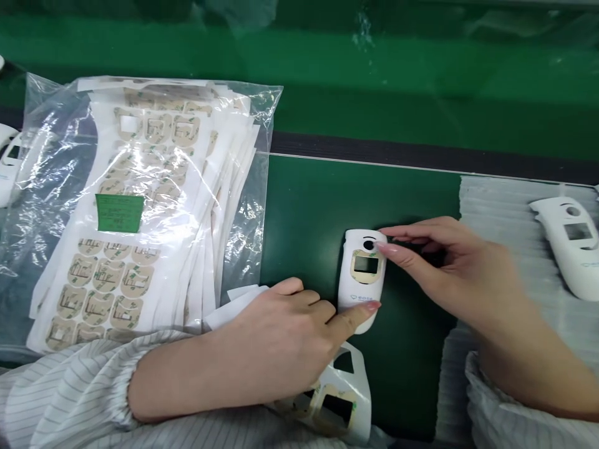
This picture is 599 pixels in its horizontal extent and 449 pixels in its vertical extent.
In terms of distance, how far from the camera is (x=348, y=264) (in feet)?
0.68

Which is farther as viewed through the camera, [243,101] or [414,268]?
[243,101]

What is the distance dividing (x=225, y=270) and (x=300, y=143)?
8.23 inches

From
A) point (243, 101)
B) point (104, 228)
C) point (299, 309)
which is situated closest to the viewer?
point (299, 309)

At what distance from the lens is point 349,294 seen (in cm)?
20.1

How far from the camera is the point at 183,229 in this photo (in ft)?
0.60

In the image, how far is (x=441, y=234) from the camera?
0.605ft

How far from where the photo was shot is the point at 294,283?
0.18m

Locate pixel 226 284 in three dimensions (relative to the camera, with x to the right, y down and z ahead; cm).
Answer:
(-8.0, 8.6, 20.5)

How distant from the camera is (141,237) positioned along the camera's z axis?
17.6 centimetres

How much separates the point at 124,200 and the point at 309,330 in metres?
0.23

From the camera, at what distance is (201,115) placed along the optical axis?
0.622ft

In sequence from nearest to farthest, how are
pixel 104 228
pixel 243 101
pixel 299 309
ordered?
pixel 299 309, pixel 104 228, pixel 243 101

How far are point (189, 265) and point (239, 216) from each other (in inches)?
3.35

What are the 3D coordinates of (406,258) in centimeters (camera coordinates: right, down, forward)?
(9.0, 3.8, 18.2)

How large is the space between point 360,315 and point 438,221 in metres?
0.13

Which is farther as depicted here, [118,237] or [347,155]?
[347,155]

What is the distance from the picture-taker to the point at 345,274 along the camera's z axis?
20.8cm

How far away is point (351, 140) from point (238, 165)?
0.440ft

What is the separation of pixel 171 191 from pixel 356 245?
8.07 inches

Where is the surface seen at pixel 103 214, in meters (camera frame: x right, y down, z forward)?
(-0.200, -0.013, 0.172)

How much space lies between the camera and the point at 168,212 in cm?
17.8

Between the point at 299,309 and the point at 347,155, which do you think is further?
the point at 347,155
